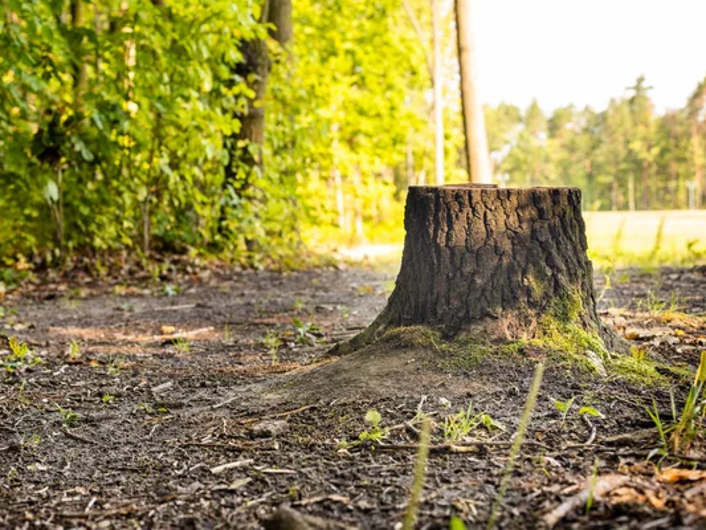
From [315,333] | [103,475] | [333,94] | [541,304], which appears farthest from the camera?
[333,94]

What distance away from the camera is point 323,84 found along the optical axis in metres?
16.4

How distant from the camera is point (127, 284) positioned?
24.9ft

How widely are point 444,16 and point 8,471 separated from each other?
22.8 metres

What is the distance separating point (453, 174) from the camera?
75.1 ft

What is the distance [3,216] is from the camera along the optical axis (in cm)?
743

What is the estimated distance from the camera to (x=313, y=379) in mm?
2966

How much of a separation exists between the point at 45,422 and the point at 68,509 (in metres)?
0.96

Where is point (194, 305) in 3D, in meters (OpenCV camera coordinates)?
(-1.40, 0.36, 6.24)

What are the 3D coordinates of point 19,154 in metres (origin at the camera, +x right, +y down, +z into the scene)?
(-3.33, -1.10, 7.02)

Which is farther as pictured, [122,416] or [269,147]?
[269,147]

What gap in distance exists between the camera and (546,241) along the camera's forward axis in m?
2.93

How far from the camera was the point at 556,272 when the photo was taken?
9.62ft

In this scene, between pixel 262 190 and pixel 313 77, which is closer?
pixel 262 190

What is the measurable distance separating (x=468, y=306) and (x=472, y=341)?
15 cm

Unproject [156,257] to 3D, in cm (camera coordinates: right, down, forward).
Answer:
(-237, -9, 854)

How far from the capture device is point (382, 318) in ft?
10.8

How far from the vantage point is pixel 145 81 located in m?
7.41

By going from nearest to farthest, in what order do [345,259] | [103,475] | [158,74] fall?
[103,475], [158,74], [345,259]

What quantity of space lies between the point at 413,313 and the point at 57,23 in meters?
6.19

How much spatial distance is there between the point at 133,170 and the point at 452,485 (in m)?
6.89

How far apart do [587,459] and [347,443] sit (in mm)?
724

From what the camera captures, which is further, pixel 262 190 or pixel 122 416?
pixel 262 190
